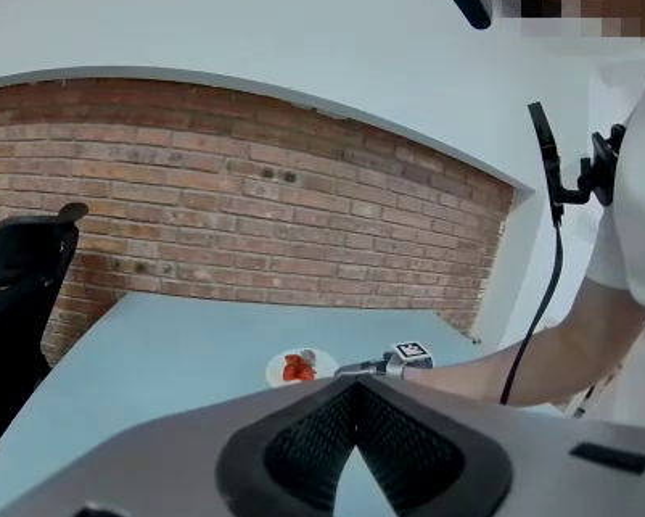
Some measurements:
Query: Which sits in front relative to the camera, the spot at (507, 110) or the spot at (422, 438)?
Result: The spot at (422, 438) is nearer the lens.
Query: What is the direct line distance between the spot at (422, 438) and the spot at (380, 165) (m)?
Result: About 0.87 m, straight-line.
Query: Tell me the distance between the camera and the spot at (380, 165). [m]
Result: It's roughly 0.82 m from the lens.
Query: What depth does the camera see the spot at (409, 319) at (m)?
Result: Around 0.92 m.
Query: What distance separates the spot at (478, 231) from the camera (m)?
Result: That's 1.01 m.
Query: In terms of distance from the camera, by what margin does the spot at (520, 110) exceed the spot at (213, 342) (m)?
Result: 0.12 m behind.
Query: What is the true 3D distance from the spot at (213, 342) to the spot at (409, 319) (m)?
Result: About 0.72 m.
